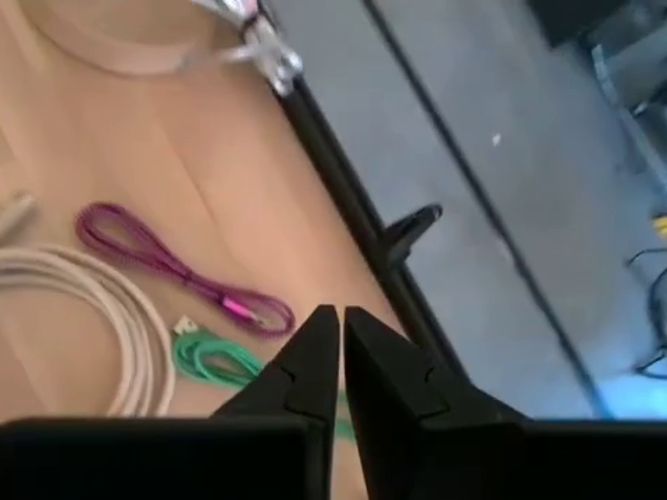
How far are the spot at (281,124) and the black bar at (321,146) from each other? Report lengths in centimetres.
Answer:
3.8 cm
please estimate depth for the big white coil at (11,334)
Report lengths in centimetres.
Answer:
23.5 cm
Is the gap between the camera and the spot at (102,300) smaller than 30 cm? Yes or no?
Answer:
yes
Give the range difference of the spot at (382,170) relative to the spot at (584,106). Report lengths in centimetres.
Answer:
-83.2 cm
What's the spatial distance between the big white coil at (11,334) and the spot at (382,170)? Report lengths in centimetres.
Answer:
142.5 cm
